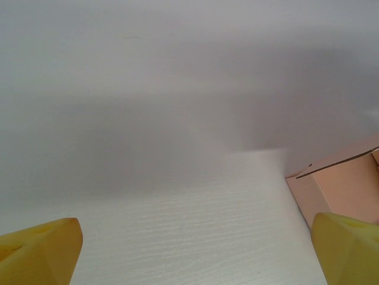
### The box at (349, 184), left or right of the fingertips, and how much?
181 millimeters right

### How far forward, along the gripper's axis, is the box at (349, 184) from the tips of the jaws?
150 millimeters

